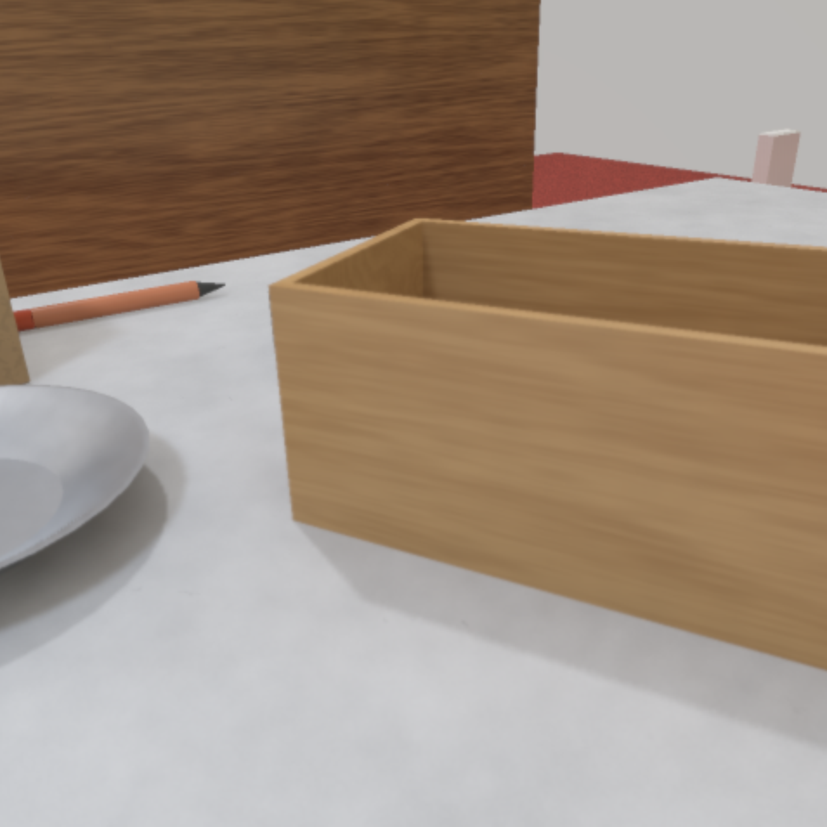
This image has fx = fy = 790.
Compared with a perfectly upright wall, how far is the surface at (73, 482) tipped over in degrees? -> 63 degrees
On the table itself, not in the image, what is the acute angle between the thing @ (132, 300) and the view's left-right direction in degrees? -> 31 degrees
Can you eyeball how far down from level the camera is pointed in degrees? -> 26 degrees
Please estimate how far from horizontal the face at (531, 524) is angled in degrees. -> 90 degrees
